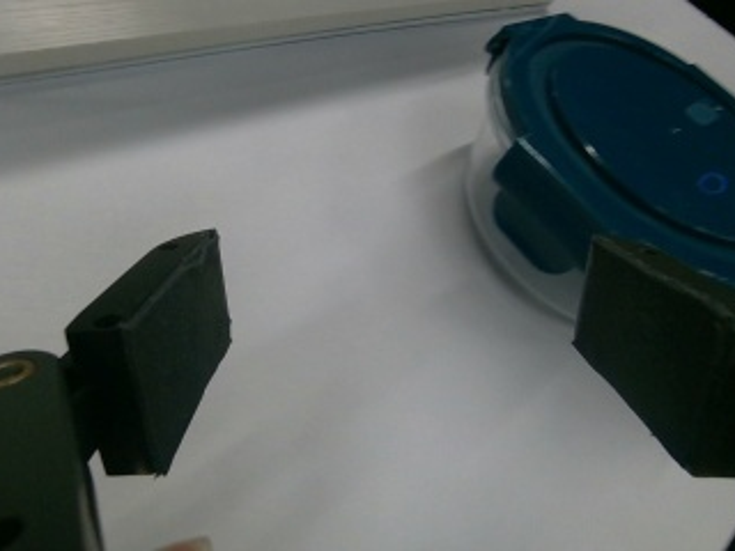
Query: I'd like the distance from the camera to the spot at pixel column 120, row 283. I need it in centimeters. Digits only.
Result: 8.2
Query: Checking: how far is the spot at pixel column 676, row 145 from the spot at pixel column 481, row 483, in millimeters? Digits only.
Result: 146
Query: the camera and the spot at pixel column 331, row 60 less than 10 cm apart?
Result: nope
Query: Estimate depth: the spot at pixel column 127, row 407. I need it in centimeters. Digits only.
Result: 7.3
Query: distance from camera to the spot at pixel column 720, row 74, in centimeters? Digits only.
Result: 41.9
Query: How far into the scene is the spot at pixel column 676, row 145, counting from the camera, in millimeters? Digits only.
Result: 190
